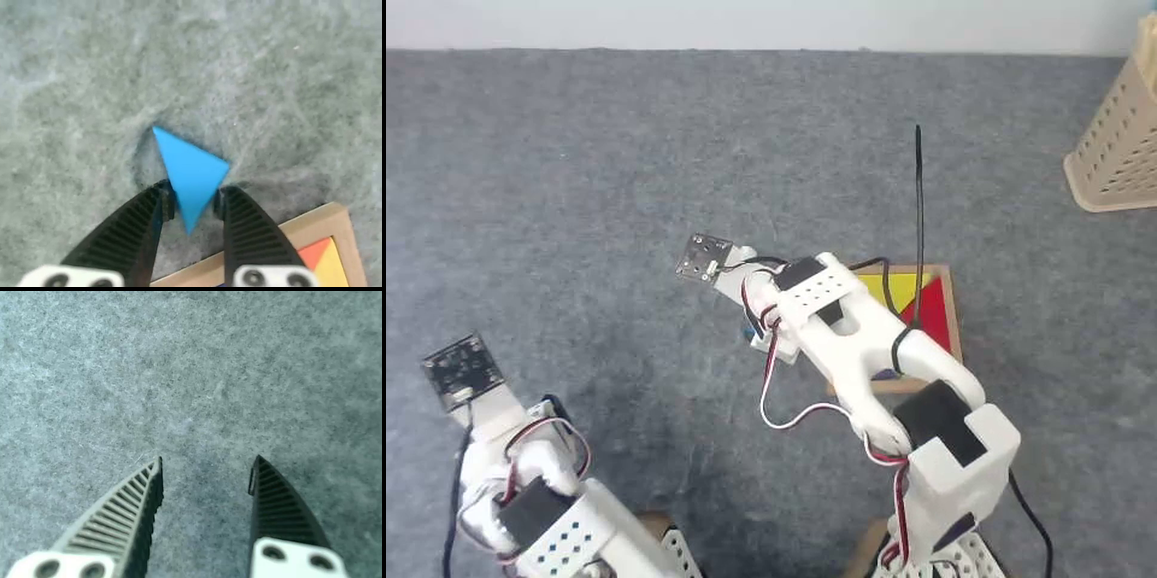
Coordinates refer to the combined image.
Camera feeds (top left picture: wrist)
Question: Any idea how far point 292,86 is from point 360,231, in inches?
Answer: About 3 in, straight-line.

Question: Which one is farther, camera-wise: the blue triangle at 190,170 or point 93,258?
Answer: The blue triangle at 190,170 is more distant.

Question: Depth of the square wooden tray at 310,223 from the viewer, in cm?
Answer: Roughly 12 cm.

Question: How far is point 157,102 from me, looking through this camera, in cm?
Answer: 11 cm.

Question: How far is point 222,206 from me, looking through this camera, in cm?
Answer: Estimated at 11 cm.

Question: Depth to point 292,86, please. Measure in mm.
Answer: The camera is 110 mm from point 292,86.

